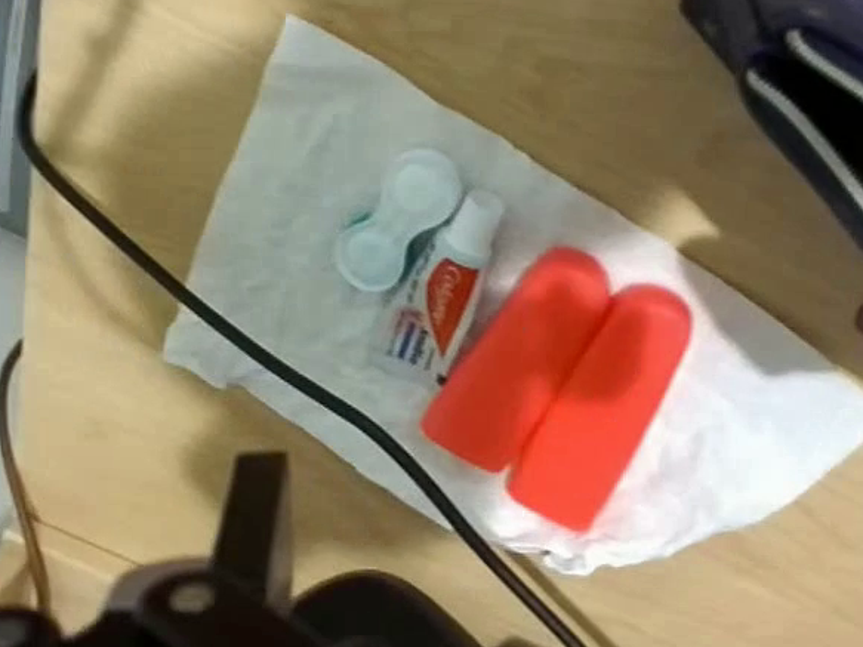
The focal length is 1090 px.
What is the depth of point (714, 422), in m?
0.45
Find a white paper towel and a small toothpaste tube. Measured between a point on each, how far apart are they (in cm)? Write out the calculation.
White paper towel: pixel (766, 413), depth ≈ 43.8 cm
Small toothpaste tube: pixel (430, 310), depth ≈ 45.3 cm
Gap in the image plane ≈ 14.2 cm
Depth gap = 45.3 − 43.8 = 1.5 cm
Distance = √(gap in the image plane² + depth gap²) = √(14.2² + 1.5²) = 14.3 cm
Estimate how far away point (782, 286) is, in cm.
41.5
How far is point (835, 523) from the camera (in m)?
0.46
